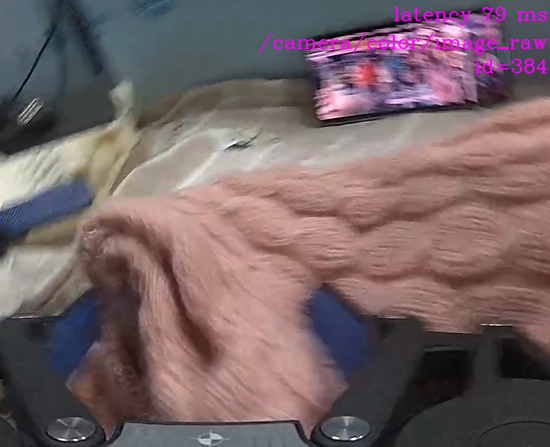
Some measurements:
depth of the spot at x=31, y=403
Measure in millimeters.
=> 60
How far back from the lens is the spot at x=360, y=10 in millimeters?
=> 351
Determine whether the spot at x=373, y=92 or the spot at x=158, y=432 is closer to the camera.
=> spot at x=158, y=432
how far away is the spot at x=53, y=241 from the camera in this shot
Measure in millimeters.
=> 334
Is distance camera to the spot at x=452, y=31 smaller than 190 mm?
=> No.
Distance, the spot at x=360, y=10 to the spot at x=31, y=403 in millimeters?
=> 369
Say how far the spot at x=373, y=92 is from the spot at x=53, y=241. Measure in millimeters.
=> 280
